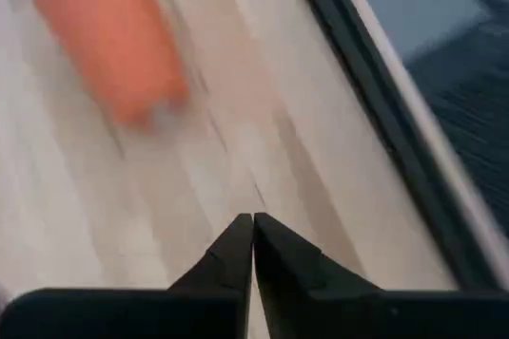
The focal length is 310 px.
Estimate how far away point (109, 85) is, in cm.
20.1
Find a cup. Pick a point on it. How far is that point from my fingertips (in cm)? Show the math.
Where the fingertips would meet: at (251, 224), depth ≈ 10.9 cm
Cup: at (114, 52), depth ≈ 19.1 cm
Ahead = object depth - fingertip depth = 19.1 - 10.9 = 8.2 cm
Right of the fingertips ≈ -7.7 cm
Down from the fingertips ≈ -9.3 cm
Straight-line distance = sqrt(ahead^2 + right^2 + down^2) = sqrt(8.2^2 + (-7.7)^2 + (-9.3)^2) = 14.6 cm
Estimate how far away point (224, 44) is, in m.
0.25
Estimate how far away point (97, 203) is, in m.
0.24
